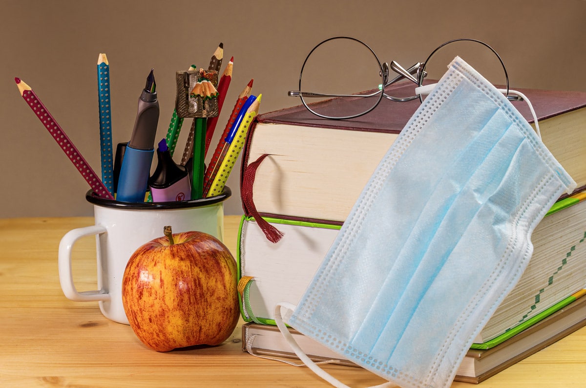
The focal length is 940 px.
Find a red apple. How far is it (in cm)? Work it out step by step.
Position in the image: (181, 291)
Edge pixels: (152, 348), (208, 234)
Apparent size = √((208 − 152)² + (348 − 234)²) = 127 px
Actual size ≈ 7.4 cm
Depth = focal length × actual size ÷ apparent size = 940 × 7.4 ÷ 127 = 54.8 cm
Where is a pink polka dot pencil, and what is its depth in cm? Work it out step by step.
Position in the image: (62, 140)
Edge pixels: (15, 78), (109, 199)
Apparent size = √((109 − 15)² + (199 − 78)²) = 153 px
Actual size ≈ 9.8 cm
Depth = focal length × actual size ÷ apparent size = 940 × 9.8 ÷ 153 = 60.2 cm
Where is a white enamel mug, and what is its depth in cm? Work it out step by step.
Position in the image: (129, 237)
Edge pixels: (61, 282), (226, 187)
Apparent size = √((226 − 61)² + (282 − 187)²) = 190 px
Actual size ≈ 12.2 cm
Depth = focal length × actual size ÷ apparent size = 940 × 12.2 ÷ 190 = 60.4 cm
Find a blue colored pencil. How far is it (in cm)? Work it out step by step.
Position in the image: (105, 122)
Edge pixels: (102, 53), (110, 191)
Apparent size = √((110 − 102)² + (191 − 53)²) = 138 px
Actual size ≈ 9.1 cm
Depth = focal length × actual size ÷ apparent size = 940 × 9.1 ÷ 138 = 62.0 cm
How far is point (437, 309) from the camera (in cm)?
49.2
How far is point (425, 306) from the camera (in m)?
0.493
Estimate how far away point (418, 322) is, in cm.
49.2
